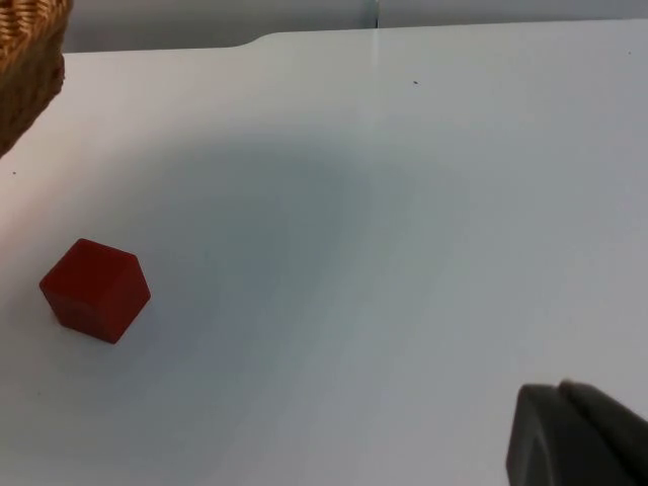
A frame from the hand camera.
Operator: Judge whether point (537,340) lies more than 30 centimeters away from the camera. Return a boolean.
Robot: True
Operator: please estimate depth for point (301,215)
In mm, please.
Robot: Maybe 547 millimeters.
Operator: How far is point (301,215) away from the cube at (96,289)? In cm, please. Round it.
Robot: Roughly 19 centimeters.
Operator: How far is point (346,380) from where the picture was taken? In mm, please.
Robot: About 434 millimeters.
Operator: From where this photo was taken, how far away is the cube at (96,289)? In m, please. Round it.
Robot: It's roughly 0.43 meters from the lens.
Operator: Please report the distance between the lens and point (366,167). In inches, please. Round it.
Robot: The depth is 23 inches.
